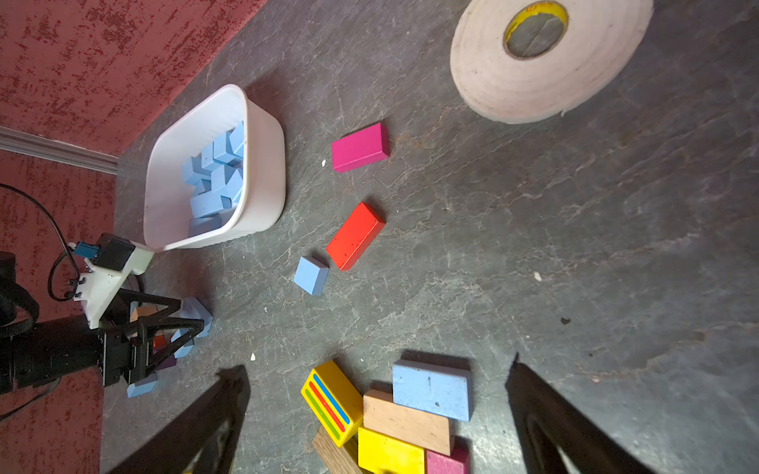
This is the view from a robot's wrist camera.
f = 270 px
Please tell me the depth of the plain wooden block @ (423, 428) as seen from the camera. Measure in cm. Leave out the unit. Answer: 20.3
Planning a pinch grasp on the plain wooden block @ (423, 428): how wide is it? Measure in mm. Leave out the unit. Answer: 25
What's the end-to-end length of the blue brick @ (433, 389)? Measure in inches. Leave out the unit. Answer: 2.4
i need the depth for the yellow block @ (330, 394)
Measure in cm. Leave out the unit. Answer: 23.2
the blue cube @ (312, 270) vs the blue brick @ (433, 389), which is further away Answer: blue cube
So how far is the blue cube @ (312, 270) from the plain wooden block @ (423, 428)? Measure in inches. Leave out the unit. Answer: 6.4
